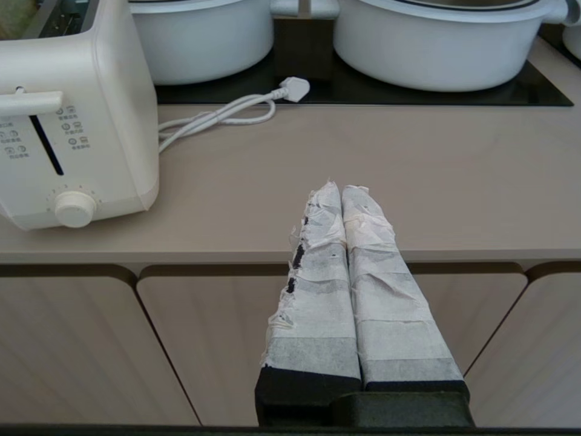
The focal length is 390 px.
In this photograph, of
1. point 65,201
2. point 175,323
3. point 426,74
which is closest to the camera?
point 65,201

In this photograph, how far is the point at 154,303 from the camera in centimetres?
42.9

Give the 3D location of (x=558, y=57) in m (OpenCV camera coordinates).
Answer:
(0.477, -0.286, 0.682)

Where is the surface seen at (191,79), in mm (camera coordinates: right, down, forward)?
(-143, -201, 583)

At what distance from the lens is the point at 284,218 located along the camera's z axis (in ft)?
1.323

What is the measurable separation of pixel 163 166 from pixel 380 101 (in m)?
0.313

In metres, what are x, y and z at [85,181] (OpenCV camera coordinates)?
(-0.170, -0.030, 0.335)

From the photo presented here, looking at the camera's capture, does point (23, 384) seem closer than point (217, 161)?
No

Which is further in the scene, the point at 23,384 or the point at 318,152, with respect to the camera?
the point at 23,384

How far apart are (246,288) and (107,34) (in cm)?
25.3

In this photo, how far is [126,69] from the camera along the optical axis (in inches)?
13.08

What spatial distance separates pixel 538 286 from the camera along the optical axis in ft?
1.327

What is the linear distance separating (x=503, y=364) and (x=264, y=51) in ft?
1.930

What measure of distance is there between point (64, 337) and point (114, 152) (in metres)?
0.284

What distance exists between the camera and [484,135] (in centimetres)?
50.6

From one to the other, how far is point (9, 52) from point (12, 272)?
22.7 cm

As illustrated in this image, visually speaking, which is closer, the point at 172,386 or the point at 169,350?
the point at 169,350

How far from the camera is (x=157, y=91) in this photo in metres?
0.583

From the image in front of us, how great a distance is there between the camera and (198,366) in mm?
531

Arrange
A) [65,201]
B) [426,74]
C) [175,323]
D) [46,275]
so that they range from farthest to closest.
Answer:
[426,74] → [175,323] → [46,275] → [65,201]

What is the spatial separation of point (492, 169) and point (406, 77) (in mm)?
197

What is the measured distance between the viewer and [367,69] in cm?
60.3

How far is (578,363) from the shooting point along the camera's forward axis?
53.2 centimetres
